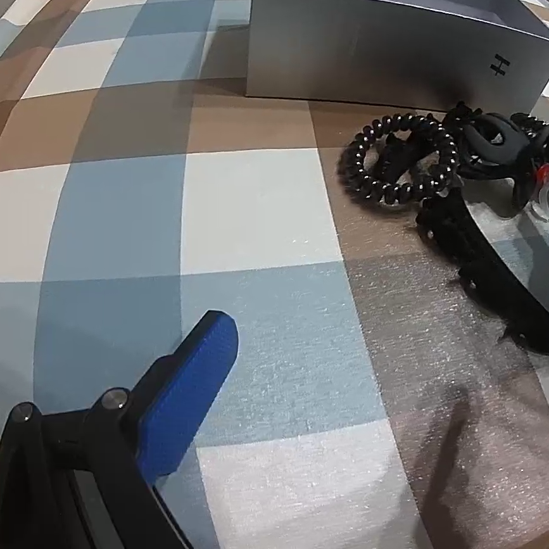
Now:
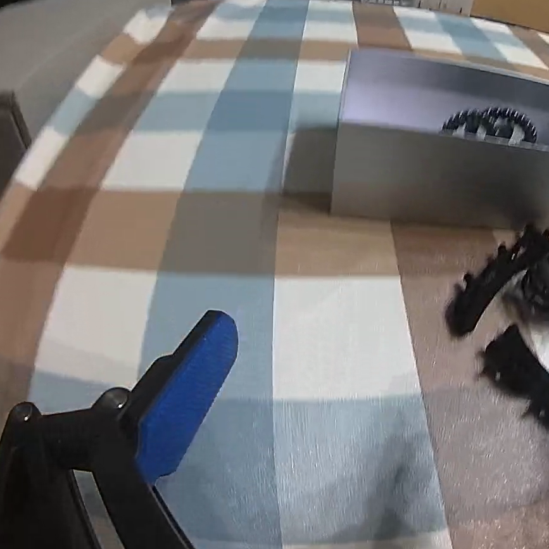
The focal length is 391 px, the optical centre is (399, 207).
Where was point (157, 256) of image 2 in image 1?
[71, 149]
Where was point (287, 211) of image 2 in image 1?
[203, 96]
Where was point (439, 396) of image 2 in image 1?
[363, 265]
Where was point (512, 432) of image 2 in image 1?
[449, 304]
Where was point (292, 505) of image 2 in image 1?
hidden
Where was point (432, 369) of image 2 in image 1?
[353, 236]
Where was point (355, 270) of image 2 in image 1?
[270, 143]
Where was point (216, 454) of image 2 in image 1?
[121, 343]
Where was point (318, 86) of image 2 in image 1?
out of view
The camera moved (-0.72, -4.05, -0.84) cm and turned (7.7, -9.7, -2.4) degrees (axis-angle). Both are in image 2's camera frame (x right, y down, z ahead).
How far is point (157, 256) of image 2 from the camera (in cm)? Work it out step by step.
In image 1: (71, 149)
Lens distortion: too large to triangulate
Estimated depth ≈ 17.8 cm
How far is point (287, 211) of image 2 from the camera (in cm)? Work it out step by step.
In image 1: (203, 96)
Lens distortion: too large to triangulate
Estimated depth ≈ 22.0 cm
